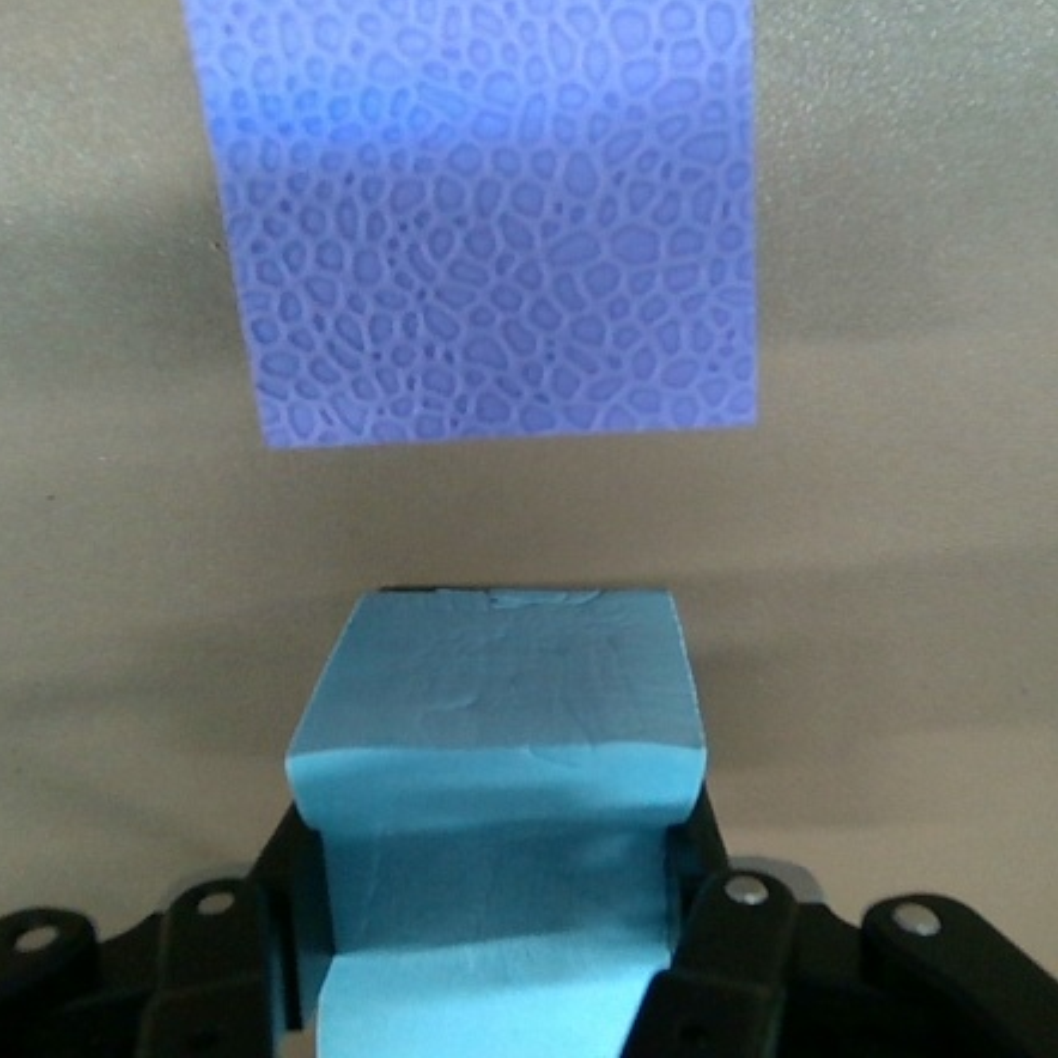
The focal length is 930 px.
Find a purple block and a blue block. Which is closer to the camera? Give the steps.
Purple block: at (491, 173), depth: about 9.6 cm
Blue block: at (496, 774), depth: about 13.6 cm
Comparison: 9.6 < 13.6
Closer: purple block
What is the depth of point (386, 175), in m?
0.096
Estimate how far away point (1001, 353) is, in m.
0.158
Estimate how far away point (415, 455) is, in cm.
17.0
